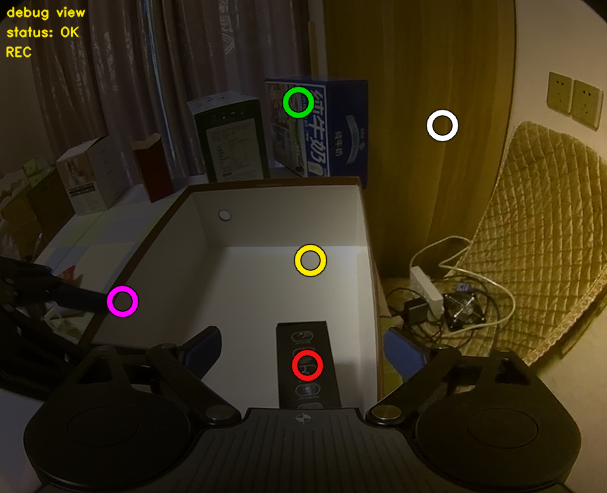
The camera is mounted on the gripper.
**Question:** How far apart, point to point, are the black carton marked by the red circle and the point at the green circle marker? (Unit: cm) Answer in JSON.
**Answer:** {"value_cm": 47.2}

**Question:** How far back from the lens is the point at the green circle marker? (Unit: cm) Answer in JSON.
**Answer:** {"value_cm": 47.9}

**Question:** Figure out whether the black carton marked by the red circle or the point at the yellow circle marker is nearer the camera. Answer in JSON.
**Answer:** {"value": "black carton marked by the red circle"}

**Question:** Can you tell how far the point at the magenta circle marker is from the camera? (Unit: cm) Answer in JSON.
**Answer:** {"value_cm": 24.0}

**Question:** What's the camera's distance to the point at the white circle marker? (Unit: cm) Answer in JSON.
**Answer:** {"value_cm": 57.5}

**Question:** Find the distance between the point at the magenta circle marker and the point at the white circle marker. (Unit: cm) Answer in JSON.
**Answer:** {"value_cm": 72.2}

